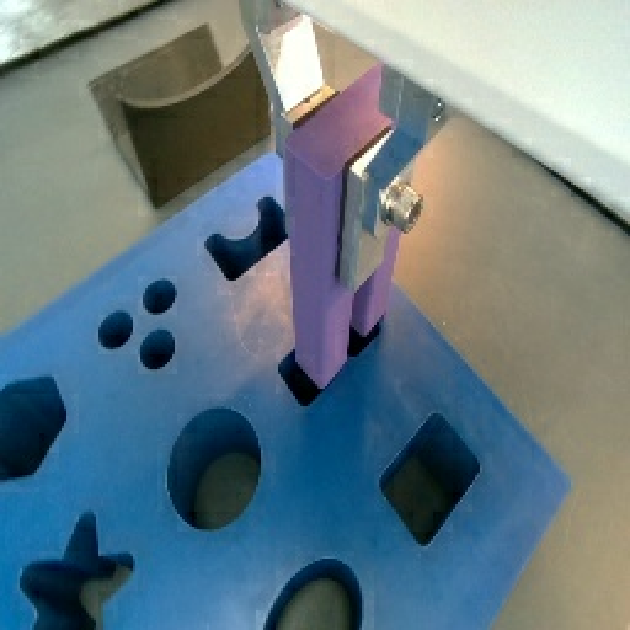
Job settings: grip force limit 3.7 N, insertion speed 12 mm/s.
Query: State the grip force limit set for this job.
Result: 3.7 N
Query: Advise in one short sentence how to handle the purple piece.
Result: Keep it upright and lined up with its matching slots, then lower it gently.
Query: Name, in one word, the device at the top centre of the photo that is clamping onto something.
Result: Gripper
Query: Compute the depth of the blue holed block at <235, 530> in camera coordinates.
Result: 6.5 inches
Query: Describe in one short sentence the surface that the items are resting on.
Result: They are resting on a smooth, plain, greyish-beige surface.
